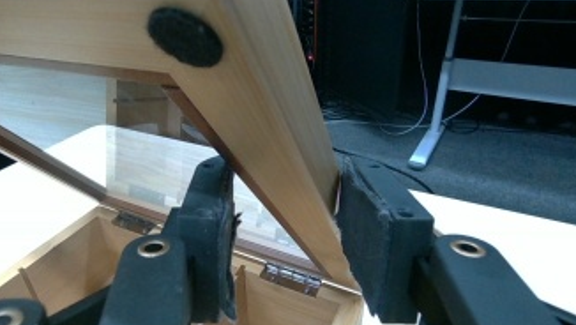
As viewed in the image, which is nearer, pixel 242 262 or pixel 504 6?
pixel 242 262

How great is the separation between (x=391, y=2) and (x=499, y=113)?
821 mm

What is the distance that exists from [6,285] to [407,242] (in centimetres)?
27.2

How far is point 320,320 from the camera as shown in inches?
9.64

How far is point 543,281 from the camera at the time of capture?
0.35 m

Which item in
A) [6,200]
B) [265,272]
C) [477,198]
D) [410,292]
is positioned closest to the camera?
[410,292]

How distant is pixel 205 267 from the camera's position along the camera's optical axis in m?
0.07

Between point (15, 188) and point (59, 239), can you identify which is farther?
point (15, 188)

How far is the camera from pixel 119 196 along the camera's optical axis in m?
0.30

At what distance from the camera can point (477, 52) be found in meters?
1.78

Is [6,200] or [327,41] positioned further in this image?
[327,41]

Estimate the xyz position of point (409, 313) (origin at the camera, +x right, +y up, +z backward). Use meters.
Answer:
(0.024, -0.031, -0.081)

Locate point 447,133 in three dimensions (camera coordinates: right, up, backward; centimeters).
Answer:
(79.6, 14.7, -200.5)

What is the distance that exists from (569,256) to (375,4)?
174.1cm

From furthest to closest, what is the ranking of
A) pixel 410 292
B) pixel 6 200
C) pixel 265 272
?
pixel 6 200 → pixel 265 272 → pixel 410 292

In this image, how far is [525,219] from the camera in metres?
0.42

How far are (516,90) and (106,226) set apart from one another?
6.021ft

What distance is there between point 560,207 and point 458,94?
2.392 feet

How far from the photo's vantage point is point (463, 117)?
2083mm

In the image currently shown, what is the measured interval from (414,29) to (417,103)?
388 mm

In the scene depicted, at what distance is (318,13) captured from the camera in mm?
2077

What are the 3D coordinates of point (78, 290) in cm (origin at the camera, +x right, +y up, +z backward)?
(-16.9, -10.3, -29.5)

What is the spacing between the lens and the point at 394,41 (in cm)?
189.2
